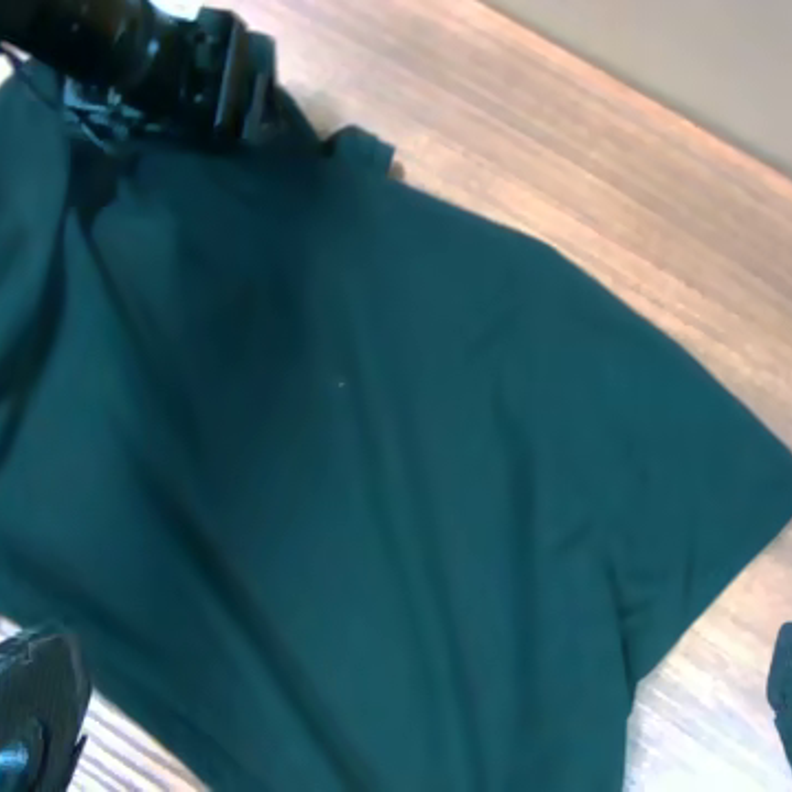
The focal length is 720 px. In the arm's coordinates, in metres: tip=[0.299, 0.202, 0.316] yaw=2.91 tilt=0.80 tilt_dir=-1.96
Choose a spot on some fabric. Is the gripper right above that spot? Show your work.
Fabric: pixel (238, 416)
Going straight down, the gripper lands at: (351, 660)
Offset right in the picture ≈ -0.075 m
Offset up in the picture ≈ 0.138 m
Picture right, in the arm's axes = (cos(yaw), sin(yaw)) = (cos(2.91), sin(2.91)) = (-0.973, 0.230)
Picture up, in the arm's axes = (-sin(yaw), cos(yaw)) = (-0.230, -0.973)
Move = offset right × picture right + offset up × picture up = -0.075 × (-0.973, 0.230) + 0.138 × (-0.230, -0.973) = (0.041, -0.152) m
Goal = tip + move = (0.299, 0.202) + (0.041, -0.152) = (0.340, 0.050) m
Distance to move = √(0.041² + (-0.152)²) = 0.157 m
Lined up (within 0.02 m)? 0.157 ≥ 0.02, so no
